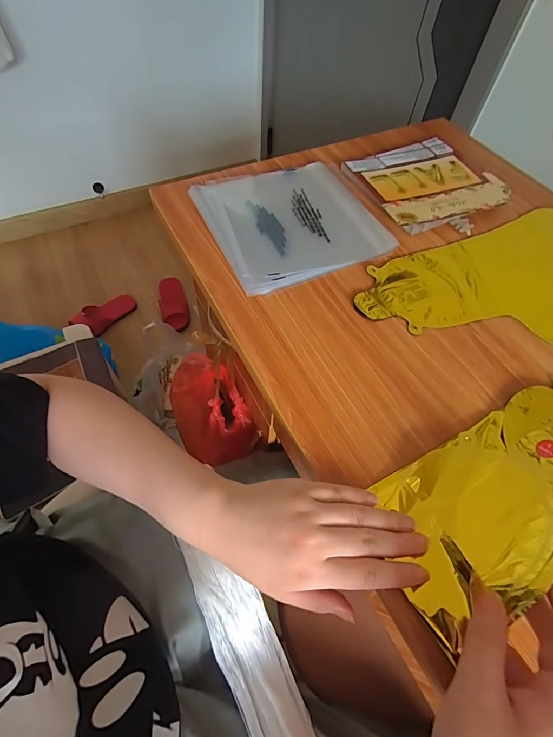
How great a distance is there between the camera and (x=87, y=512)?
489mm

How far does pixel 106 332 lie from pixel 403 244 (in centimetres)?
119.5

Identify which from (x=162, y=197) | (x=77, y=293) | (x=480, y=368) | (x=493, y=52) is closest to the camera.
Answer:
(x=480, y=368)

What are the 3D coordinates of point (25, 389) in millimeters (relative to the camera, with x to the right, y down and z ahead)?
(-231, 19, 334)

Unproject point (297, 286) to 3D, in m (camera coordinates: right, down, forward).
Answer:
(0.025, -0.096, 0.426)

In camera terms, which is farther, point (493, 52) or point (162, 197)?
point (493, 52)

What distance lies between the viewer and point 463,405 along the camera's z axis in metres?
0.353

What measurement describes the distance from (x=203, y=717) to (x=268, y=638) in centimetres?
9.8

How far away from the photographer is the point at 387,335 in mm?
395

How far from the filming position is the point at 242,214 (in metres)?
0.486

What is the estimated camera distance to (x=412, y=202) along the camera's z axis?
498 millimetres

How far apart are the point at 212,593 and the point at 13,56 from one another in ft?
4.804

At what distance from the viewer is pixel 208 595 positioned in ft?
1.409

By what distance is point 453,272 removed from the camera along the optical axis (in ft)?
1.473

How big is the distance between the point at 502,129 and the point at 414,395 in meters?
0.717

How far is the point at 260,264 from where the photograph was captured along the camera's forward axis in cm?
42.2

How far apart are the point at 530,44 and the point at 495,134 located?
0.139 m

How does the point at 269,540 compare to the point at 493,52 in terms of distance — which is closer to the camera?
the point at 269,540

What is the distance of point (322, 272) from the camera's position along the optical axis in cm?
43.7

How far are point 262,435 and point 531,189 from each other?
558 millimetres

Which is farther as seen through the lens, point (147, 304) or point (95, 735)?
point (147, 304)

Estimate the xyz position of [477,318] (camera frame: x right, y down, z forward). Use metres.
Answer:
(0.228, -0.057, 0.413)

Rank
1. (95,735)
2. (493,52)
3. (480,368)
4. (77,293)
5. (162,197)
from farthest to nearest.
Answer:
1. (77,293)
2. (493,52)
3. (162,197)
4. (480,368)
5. (95,735)
